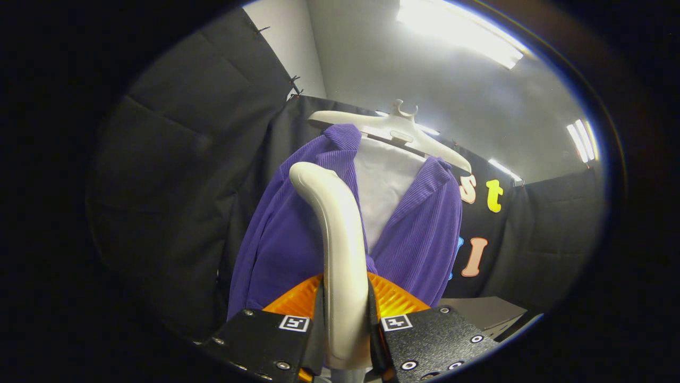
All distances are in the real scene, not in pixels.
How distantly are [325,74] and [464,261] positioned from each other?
10.667 ft

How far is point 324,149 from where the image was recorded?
10.37 inches

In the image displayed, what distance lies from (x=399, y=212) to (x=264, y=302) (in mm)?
260

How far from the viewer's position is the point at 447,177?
0.821 feet

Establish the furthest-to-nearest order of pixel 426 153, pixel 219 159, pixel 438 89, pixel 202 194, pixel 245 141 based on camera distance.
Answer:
pixel 438 89 → pixel 245 141 → pixel 219 159 → pixel 202 194 → pixel 426 153

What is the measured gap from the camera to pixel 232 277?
0.721ft

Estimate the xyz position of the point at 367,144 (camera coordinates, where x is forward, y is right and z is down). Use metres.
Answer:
(0.281, 0.039, -0.104)

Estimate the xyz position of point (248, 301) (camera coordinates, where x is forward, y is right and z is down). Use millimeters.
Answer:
(199, -155, 190)

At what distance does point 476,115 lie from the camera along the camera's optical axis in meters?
1.780

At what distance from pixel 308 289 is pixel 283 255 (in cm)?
13.4

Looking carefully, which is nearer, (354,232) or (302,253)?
(354,232)

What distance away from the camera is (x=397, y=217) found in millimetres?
235

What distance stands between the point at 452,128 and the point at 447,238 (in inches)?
122.91

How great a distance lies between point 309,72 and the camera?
1743mm

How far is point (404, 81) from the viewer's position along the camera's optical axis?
185.2 cm

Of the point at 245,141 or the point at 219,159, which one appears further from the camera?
the point at 245,141

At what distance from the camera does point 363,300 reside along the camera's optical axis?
9.2cm

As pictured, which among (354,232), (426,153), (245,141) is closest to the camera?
(354,232)

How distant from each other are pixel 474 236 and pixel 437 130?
2658mm

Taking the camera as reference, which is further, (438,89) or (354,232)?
(438,89)

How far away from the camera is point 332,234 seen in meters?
0.122

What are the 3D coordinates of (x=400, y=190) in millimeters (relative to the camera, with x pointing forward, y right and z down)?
(269, 89, -15)

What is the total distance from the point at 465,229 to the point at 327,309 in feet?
3.338
